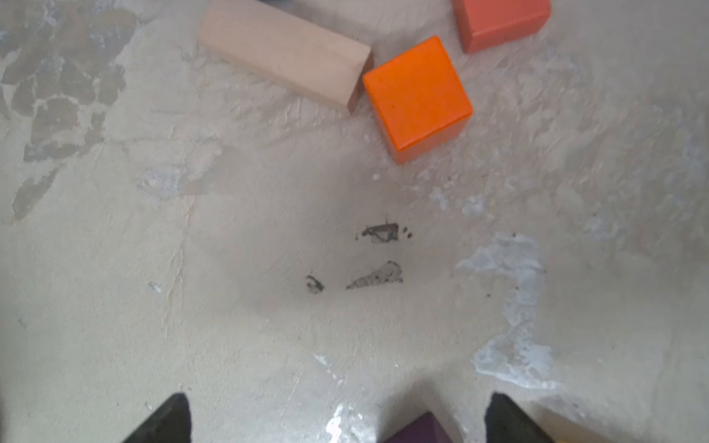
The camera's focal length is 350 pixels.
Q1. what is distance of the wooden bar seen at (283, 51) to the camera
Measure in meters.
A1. approx. 0.148 m

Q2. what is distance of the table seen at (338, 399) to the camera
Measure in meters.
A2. approx. 0.157 m

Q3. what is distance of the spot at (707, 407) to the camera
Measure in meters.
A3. approx. 0.141 m

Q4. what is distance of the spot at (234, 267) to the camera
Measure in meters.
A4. approx. 0.164 m

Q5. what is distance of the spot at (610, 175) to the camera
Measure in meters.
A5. approx. 0.147 m

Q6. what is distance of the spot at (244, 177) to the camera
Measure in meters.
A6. approx. 0.165 m

